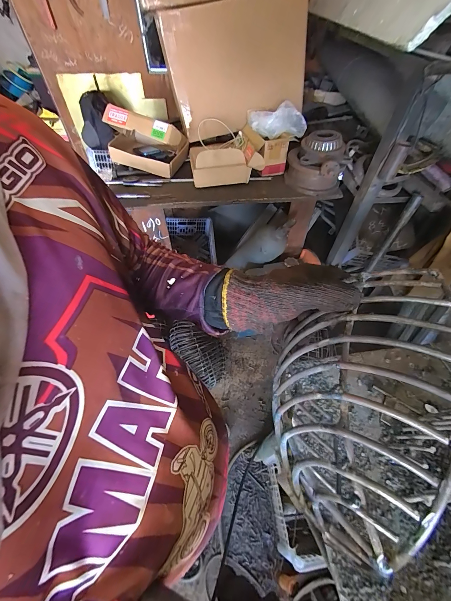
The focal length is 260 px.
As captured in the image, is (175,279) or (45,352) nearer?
(45,352)

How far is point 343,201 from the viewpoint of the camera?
48.40 inches

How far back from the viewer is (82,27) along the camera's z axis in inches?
47.11

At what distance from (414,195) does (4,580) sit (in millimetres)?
1239

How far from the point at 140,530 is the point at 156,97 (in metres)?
1.923

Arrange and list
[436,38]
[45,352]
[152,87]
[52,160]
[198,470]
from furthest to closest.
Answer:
[152,87] > [436,38] > [198,470] > [52,160] > [45,352]

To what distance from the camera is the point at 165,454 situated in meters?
0.259

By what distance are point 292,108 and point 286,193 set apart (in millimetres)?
334

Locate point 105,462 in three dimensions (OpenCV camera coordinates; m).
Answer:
(-0.095, 0.127, 0.220)

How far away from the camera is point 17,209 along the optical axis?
0.165m

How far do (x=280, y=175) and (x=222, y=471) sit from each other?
1.060 m

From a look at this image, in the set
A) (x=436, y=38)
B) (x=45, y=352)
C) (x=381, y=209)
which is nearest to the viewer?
(x=45, y=352)

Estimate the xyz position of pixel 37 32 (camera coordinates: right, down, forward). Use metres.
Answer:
(-0.932, -1.336, 1.200)

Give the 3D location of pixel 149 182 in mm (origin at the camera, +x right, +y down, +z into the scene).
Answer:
(-299, -477, 1007)

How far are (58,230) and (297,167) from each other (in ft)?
3.132

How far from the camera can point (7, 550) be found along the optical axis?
149 mm

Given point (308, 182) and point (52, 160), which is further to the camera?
point (308, 182)

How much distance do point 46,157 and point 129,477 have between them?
0.868ft

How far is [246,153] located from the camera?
957 millimetres

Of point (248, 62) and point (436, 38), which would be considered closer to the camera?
point (436, 38)

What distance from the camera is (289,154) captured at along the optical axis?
0.991 m

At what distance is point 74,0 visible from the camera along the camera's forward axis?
3.650 feet

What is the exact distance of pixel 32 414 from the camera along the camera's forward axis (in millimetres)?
167
